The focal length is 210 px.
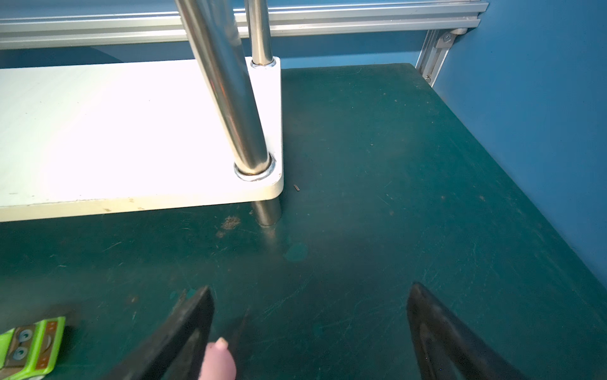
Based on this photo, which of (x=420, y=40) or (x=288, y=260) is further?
(x=420, y=40)

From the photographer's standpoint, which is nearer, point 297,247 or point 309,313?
point 309,313

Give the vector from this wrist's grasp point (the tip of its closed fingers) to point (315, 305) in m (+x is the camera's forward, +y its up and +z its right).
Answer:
(0.065, -0.042, 0.008)

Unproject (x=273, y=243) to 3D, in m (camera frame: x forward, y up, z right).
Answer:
(0.188, -0.058, -0.028)

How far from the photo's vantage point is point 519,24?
25.3cm

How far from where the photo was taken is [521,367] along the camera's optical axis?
0.448 feet

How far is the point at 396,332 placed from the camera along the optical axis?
0.487 feet

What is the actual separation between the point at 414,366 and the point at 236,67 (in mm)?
199

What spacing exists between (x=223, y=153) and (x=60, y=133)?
147 millimetres

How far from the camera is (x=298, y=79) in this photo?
1.175 ft

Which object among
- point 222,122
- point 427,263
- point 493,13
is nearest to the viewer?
point 222,122

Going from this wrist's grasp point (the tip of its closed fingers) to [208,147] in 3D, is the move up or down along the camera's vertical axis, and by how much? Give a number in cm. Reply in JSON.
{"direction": "up", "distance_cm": 7.0}

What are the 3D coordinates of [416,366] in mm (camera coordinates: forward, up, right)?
(137, -116, 72)

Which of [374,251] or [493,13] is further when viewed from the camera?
[493,13]

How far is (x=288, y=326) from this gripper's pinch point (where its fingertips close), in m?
0.077

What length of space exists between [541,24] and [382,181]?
0.235m

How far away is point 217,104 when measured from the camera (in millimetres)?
116

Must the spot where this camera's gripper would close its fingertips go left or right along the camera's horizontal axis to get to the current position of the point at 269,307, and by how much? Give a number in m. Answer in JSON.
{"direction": "left", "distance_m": 0.026}

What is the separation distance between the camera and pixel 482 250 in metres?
0.183

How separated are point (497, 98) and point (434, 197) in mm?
182

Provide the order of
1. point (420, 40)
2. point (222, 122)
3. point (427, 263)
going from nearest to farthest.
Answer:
point (222, 122), point (427, 263), point (420, 40)

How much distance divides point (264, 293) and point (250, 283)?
0.014 metres

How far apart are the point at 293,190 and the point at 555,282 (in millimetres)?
225

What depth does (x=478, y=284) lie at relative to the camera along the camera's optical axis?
16.7 centimetres

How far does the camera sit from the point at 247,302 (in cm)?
16.0

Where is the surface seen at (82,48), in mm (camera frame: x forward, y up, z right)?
(331, 181, -347)

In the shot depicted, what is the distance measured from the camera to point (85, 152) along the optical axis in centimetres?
16.7
